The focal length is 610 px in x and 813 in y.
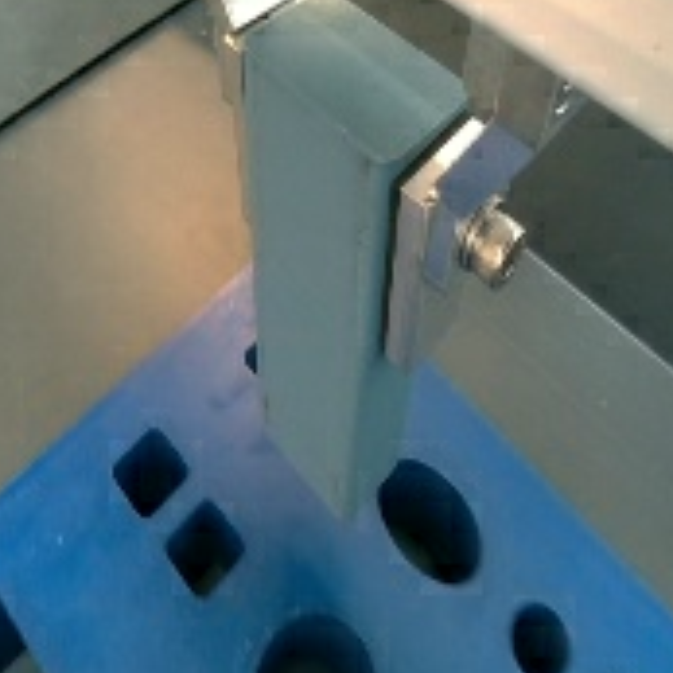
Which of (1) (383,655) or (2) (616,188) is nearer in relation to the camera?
(1) (383,655)

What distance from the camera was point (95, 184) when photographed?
0.366m

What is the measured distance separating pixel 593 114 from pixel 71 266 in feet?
0.960

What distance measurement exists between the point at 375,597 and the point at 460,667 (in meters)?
0.035

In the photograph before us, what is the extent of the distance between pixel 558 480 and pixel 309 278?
21.4 cm

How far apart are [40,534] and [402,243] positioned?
0.558 ft

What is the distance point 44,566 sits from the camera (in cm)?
21.1

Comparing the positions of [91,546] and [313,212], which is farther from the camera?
[91,546]

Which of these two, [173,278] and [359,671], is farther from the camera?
[173,278]

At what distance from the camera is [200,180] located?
0.376m

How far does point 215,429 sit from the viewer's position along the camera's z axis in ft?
0.797

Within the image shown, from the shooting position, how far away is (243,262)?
35.0cm

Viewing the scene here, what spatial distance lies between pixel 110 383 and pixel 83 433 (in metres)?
0.071

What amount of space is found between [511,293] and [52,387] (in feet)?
0.838

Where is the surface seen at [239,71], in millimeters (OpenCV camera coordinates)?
(-20, -41, 126)

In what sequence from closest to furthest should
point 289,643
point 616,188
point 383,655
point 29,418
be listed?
1. point 383,655
2. point 289,643
3. point 29,418
4. point 616,188

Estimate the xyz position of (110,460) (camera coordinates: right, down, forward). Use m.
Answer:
(-0.088, 0.036, 0.232)

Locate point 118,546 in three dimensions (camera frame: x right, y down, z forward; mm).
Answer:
(-80, 58, 217)

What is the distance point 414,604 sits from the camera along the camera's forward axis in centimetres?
21.9

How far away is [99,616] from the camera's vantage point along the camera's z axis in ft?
0.672

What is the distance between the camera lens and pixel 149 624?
20.6cm

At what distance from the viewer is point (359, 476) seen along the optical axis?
0.170 meters

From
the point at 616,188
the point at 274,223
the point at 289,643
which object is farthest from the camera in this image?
the point at 616,188
